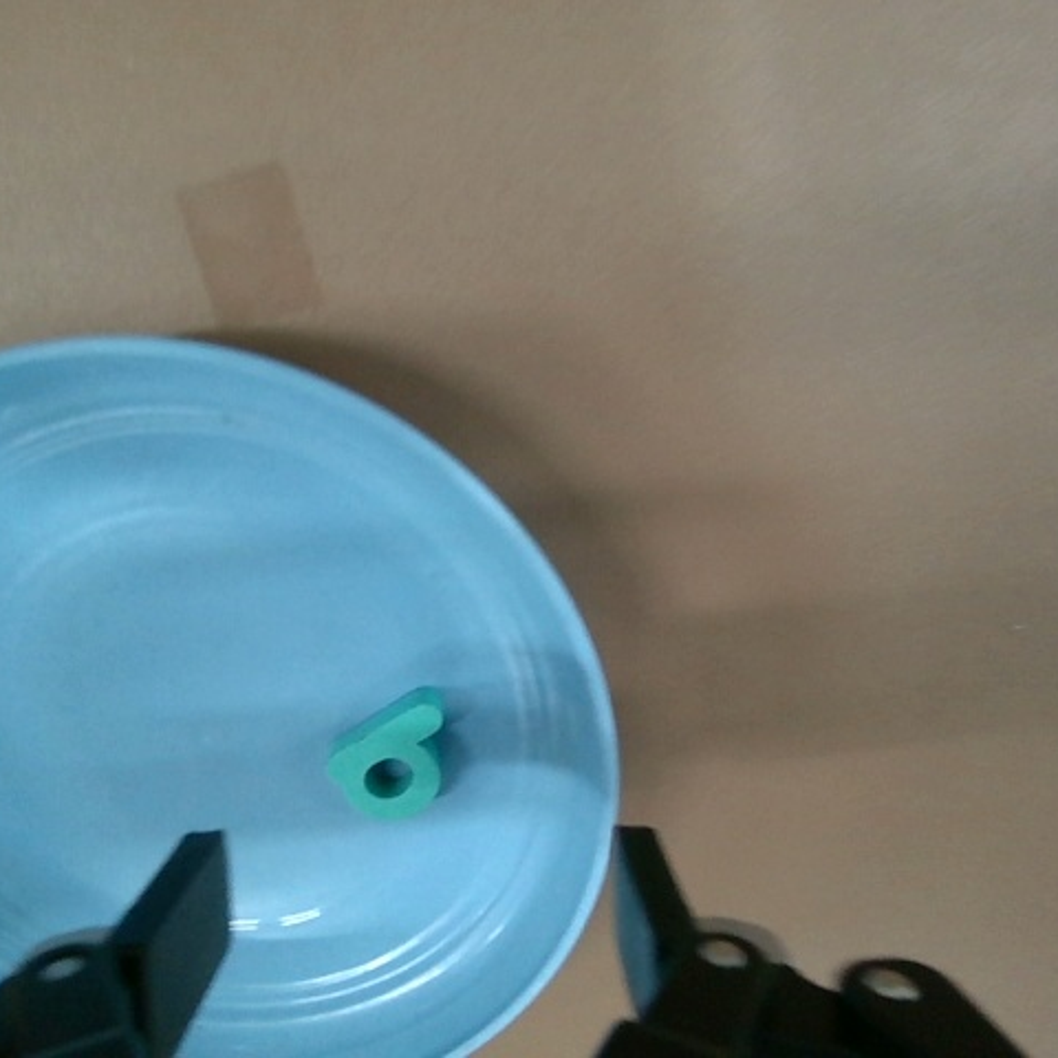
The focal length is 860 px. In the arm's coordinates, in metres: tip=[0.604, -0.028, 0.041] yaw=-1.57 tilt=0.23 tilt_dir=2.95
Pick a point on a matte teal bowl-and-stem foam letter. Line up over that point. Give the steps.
Matte teal bowl-and-stem foam letter: at (393, 757)
Going straight down, the gripper lands at: (439, 751)
Offset right in the picture: about -0.011 m
Offset up in the picture: about 0.000 m
Picture right, in the arm's axes = (cos(yaw), sin(yaw)) = (cos(-1.57), sin(-1.57)) = (0.001, -1.000)
Picture up, in the arm's axes = (-sin(yaw), cos(yaw)) = (1.000, 0.001)
Move = offset right * picture right + offset up * picture up = -0.011 * (0.001, -1.000) + 0.000 * (1.000, 0.001) = (0.000, 0.011) m
Target = tip + move = (0.604, -0.028) + (0.000, 0.011) = (0.604, -0.017) m
Distance to move = sqrt(0.000^2 + 0.011^2) = 0.011 m
Lined up before the move (within 0.02 m)? 0.011 < 0.02, so yes
